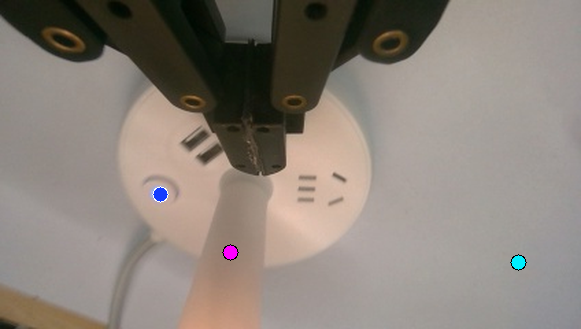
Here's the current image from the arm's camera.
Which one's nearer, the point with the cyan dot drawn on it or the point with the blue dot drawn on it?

the point with the blue dot drawn on it

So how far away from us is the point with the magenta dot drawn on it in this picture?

3.7 inches

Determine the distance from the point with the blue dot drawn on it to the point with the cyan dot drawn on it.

9.3 inches

